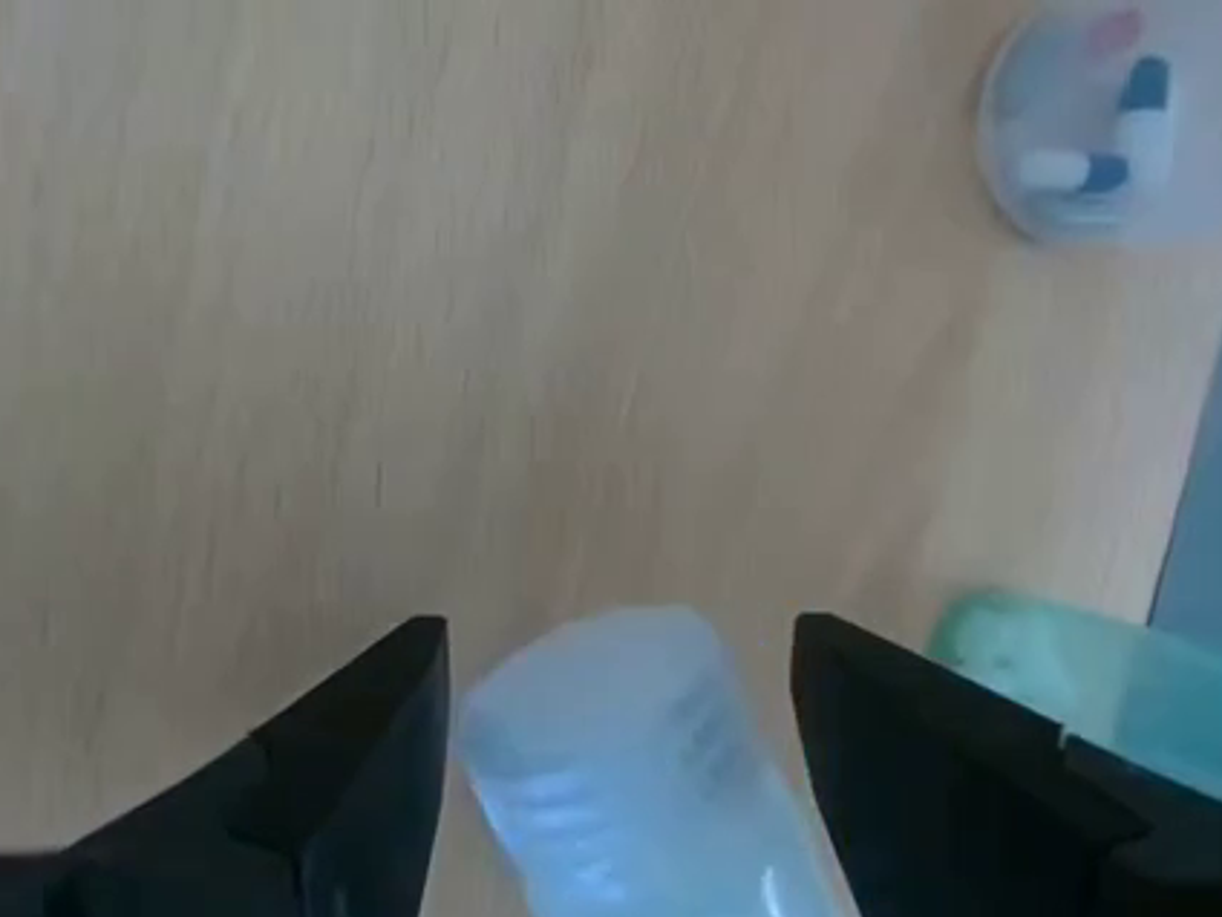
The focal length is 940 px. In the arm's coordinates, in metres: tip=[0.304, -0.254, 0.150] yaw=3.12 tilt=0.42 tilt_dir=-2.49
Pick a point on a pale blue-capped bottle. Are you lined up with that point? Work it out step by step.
Pale blue-capped bottle: pixel (600, 756)
Spot straight below the gripper: (575, 652)
Error right in the picture ≈ 0.003 m
Error up in the picture ≈ -0.013 m
Picture right, in the arm's axes = (cos(yaw), sin(yaw)) = (cos(3.12), sin(3.12)) = (-1.000, 0.022)
Picture up, in the arm's axes = (-sin(yaw), cos(yaw)) = (-0.022, -1.000)
Move = error right * picture right + error up * picture up = 0.003 * (-1.000, 0.022) + (-0.013) * (-0.022, -1.000) = (-0.003, 0.013) m
Target = tip + move = (0.304, -0.254) + (-0.003, 0.013) = (0.301, -0.241) m
Length of the move = sqrt((-0.003)^2 + 0.013^2) = 0.013 m
Lined up (within 0.02 m)? 0.013 < 0.02, so yes
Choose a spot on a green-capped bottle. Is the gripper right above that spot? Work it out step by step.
Green-capped bottle: pixel (1105, 707)
Spot straight below the gripper: (575, 652)
Error right in the picture ≈ 0.065 m
Error up in the picture ≈ -0.007 m
Picture right, in the arm's axes = (cos(yaw), sin(yaw)) = (cos(3.12), sin(3.12)) = (-1.000, 0.022)
Picture up, in the arm's axes = (-sin(yaw), cos(yaw)) = (-0.022, -1.000)
Move = error right * picture right + error up * picture up = 0.065 * (-1.000, 0.022) + (-0.007) * (-0.022, -1.000) = (-0.065, 0.008) m
Target = tip + move = (0.304, -0.254) + (-0.065, 0.008) = (0.239, -0.246) m
Length of the move = sqrt((-0.065)^2 + 0.008^2) = 0.065 m
Lined up (within 0.02 m)? 0.065 >= 0.02, so no
